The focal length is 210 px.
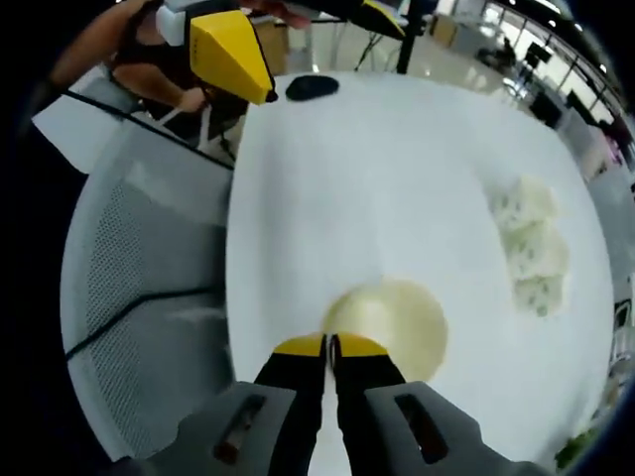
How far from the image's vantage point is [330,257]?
21.9 centimetres

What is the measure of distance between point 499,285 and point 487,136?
12.35 inches

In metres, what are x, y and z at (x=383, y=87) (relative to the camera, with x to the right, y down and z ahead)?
(0.114, -0.316, 0.337)

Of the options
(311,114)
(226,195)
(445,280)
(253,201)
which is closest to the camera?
(445,280)

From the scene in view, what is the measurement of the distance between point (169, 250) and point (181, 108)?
23.29 inches

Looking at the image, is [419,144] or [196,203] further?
[419,144]

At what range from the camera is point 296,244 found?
0.22m

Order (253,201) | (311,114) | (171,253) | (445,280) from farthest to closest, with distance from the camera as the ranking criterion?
(311,114) → (253,201) → (445,280) → (171,253)

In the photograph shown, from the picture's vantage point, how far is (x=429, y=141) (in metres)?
0.28

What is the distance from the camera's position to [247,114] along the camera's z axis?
30.5 cm

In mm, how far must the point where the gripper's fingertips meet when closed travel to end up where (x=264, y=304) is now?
107

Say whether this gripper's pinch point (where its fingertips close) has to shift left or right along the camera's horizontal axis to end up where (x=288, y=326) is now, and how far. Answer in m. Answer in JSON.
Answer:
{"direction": "left", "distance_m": 0.051}

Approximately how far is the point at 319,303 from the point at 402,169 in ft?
0.66

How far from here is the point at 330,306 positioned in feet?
0.66

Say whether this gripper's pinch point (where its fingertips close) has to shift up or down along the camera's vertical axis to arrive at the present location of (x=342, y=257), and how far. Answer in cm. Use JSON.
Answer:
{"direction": "up", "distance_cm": 3.8}

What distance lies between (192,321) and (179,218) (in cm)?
12.0

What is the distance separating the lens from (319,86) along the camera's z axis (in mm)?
310

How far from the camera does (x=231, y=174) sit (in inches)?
10.86

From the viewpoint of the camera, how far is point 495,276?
20.8cm

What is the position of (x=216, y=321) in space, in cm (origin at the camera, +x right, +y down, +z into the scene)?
(-14.1, 10.2, 22.6)

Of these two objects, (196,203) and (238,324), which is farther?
(196,203)

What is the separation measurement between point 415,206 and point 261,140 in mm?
237

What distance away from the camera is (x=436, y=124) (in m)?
0.30

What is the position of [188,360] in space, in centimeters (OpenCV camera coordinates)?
(-16.0, 13.7, 17.2)

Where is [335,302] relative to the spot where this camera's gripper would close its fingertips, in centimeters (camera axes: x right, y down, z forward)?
(-0.3, 0.6, 7.5)

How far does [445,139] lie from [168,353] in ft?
1.62

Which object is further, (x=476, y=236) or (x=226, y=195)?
(x=226, y=195)
